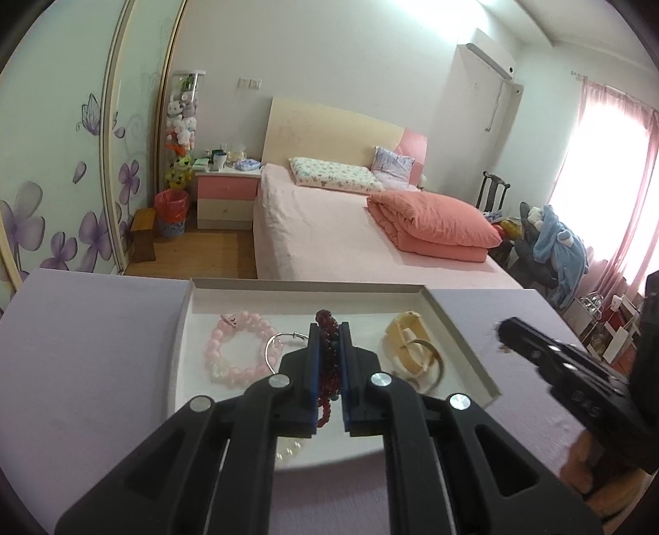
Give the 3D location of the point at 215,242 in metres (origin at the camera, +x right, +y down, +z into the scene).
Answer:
(-0.793, -0.177, 1.648)

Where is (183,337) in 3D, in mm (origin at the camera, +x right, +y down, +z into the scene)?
(-143, 68, 215)

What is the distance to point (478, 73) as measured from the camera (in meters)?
1.807

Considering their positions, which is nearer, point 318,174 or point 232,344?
point 232,344

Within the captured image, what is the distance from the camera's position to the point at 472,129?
2224 millimetres

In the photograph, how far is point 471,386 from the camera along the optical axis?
0.257m

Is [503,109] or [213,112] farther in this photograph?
[503,109]

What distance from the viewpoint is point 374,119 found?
1900 millimetres

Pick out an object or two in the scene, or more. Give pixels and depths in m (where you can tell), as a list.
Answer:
- pink bead bracelet (237,355)
- silver bangle (274,351)
- tray (305,284): 0.315 m
- cream band (408,342)
- pink bed (351,230): 1.274 m
- dark red bead necklace (328,363)

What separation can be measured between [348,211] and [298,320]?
123.7cm

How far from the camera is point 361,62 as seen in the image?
1.605 meters

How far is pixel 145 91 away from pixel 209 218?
1.077 m

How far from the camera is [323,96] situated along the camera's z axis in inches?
67.94

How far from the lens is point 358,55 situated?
1558mm

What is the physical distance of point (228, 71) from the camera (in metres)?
1.390

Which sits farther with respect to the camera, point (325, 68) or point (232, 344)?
point (325, 68)

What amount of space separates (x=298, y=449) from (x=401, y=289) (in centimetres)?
26.0

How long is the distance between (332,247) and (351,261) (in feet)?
0.368
